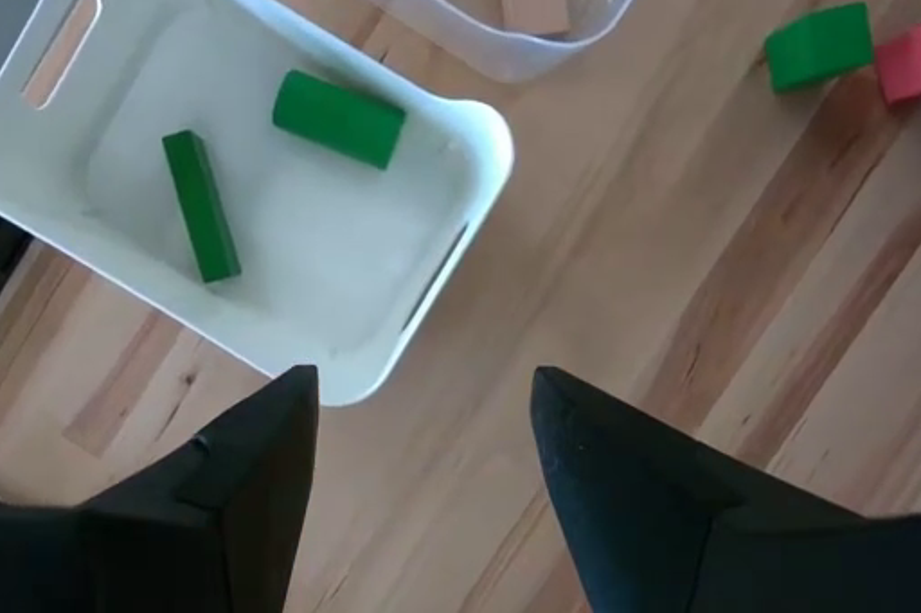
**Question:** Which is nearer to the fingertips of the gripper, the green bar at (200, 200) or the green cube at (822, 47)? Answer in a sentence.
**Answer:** Between the green cube at (822, 47) and the green bar at (200, 200), the end-of-arm tool is nearest to the green bar.

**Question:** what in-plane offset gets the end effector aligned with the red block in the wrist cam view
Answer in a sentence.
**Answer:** The end effector points straight at the red block after shifting 259 mm right and 69 mm up.

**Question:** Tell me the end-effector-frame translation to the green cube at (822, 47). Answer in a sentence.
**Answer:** The gripper should go 205 mm right, 73 mm up and 211 mm forward.

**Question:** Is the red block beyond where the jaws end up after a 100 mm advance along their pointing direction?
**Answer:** Yes.

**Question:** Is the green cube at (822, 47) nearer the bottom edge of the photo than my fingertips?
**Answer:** No.

